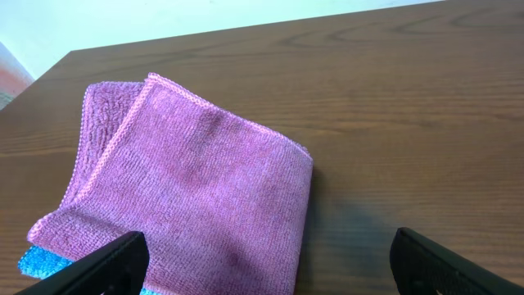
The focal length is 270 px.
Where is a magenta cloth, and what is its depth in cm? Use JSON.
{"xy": [190, 176], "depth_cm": 17.3}
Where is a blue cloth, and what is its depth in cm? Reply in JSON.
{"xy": [41, 262], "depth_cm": 16.8}
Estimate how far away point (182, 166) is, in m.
0.172
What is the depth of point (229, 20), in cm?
57.5
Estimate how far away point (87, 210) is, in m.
0.157
